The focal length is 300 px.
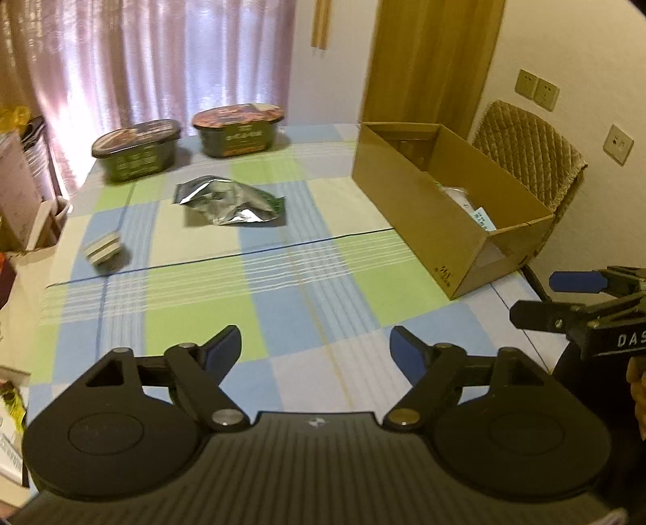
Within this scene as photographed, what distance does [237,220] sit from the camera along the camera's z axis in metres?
0.471

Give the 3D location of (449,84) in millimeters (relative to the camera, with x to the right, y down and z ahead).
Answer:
(448, -585, 827)

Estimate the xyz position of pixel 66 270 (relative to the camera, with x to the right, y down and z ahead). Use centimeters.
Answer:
(-40.6, 2.2, 36.4)

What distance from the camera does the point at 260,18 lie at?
3.646 ft

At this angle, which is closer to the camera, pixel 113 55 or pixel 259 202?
pixel 259 202

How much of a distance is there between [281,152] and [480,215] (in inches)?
18.57

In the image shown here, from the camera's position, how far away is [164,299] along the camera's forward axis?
0.363 m

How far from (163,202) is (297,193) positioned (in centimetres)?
25.5

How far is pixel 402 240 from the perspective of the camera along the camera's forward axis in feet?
1.623

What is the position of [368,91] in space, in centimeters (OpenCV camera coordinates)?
(14.9, -48.2, 77.6)

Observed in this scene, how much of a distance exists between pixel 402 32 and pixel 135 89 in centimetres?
124.8

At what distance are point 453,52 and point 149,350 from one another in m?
1.092

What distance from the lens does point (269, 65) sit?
4.334 ft

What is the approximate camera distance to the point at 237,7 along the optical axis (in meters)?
1.034

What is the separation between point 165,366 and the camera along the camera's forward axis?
0.084m

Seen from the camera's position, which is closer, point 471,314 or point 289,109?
point 471,314

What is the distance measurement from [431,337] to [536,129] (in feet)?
2.597

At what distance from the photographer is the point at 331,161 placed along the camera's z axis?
657 mm

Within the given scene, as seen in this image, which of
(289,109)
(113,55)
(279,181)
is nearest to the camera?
(279,181)

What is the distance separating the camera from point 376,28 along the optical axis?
2.082 feet

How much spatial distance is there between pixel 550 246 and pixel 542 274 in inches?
4.17

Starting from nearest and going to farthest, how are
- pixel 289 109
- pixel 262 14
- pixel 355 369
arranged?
1. pixel 355 369
2. pixel 262 14
3. pixel 289 109

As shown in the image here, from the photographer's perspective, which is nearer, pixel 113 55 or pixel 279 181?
pixel 279 181
